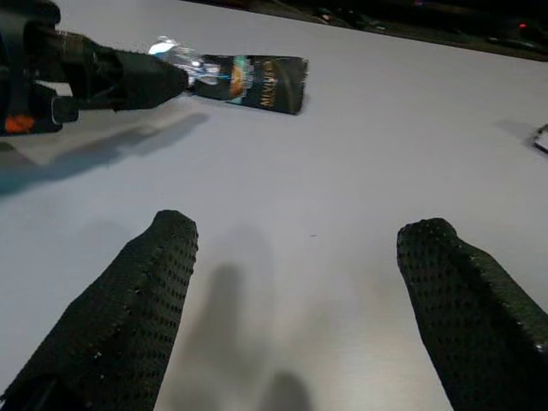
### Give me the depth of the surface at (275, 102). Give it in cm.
27.2 cm.

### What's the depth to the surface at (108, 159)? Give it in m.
0.195 m.

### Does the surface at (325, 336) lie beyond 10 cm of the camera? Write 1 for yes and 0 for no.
1

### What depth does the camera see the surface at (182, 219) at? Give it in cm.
9.4 cm.

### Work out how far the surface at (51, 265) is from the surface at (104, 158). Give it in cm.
7.7 cm.

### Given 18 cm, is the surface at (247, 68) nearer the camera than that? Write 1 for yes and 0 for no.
0

